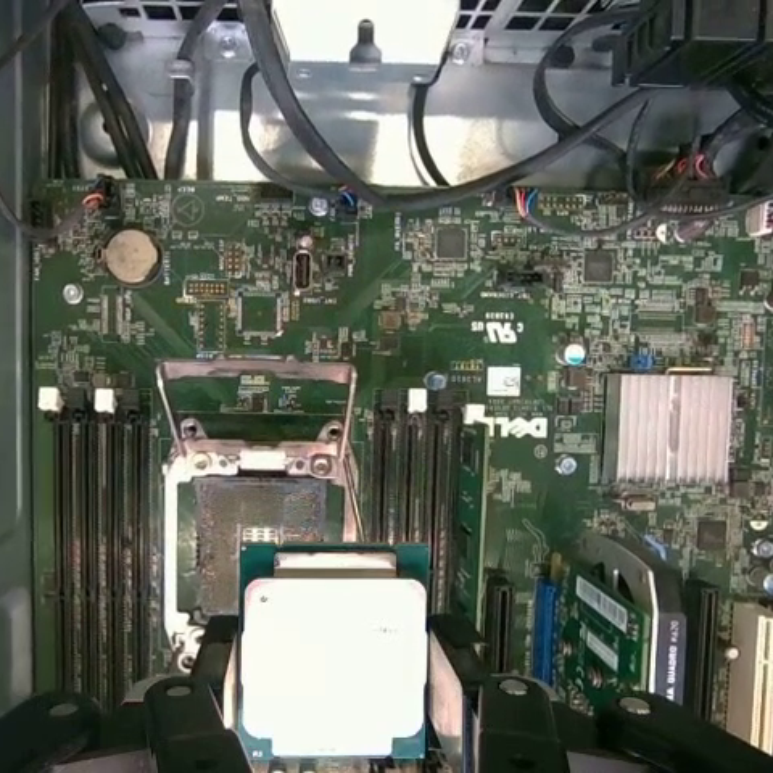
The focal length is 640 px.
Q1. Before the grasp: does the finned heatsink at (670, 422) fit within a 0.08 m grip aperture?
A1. yes

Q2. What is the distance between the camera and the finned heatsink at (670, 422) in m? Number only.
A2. 0.246

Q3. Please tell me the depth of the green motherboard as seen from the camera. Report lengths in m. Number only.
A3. 0.253

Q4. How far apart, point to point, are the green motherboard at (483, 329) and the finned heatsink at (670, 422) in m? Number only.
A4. 0.080

